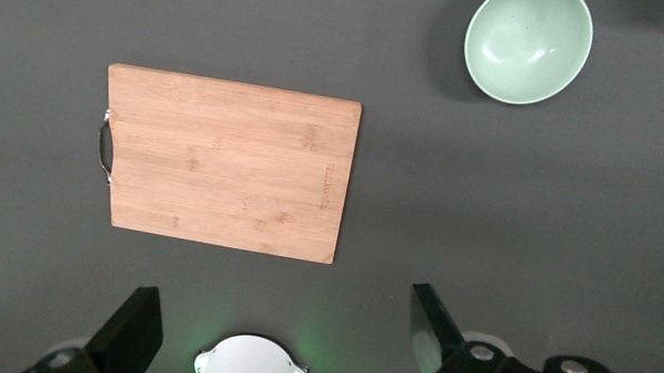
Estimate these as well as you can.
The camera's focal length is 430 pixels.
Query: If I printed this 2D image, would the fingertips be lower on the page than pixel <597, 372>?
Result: no
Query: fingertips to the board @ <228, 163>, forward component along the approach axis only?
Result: about 41.8 centimetres
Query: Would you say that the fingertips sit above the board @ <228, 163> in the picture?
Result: no
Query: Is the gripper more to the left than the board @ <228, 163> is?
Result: no
